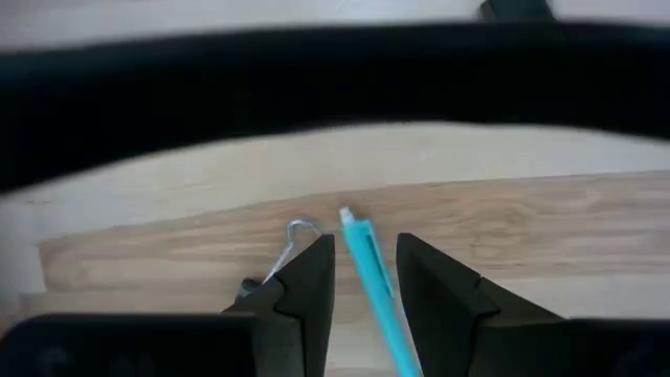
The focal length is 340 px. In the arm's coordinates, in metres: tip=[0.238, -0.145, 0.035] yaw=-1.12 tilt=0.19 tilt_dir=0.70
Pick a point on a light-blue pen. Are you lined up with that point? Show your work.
Light-blue pen: pixel (357, 228)
Spot straight below the gripper: (364, 215)
Offset right in the picture ≈ -0.004 m
Offset up in the picture ≈ -0.006 m
Picture right, in the arm's axes = (cos(yaw), sin(yaw)) = (cos(-1.12), sin(-1.12)) = (0.436, -0.900)
Picture up, in the arm's axes = (-sin(yaw), cos(yaw)) = (0.900, 0.436)
Move = offset right × picture right + offset up × picture up = -0.004 × (0.436, -0.900) + (-0.006) × (0.900, 0.436) = (-0.007, 0.001) m
Goal = tip + move = (0.238, -0.145) + (-0.007, 0.001) = (0.231, -0.144) m
Distance to move = √((-0.007)² + 0.001²) = 0.007 m
Lined up (within 0.02 m)? 0.007 < 0.02, so yes
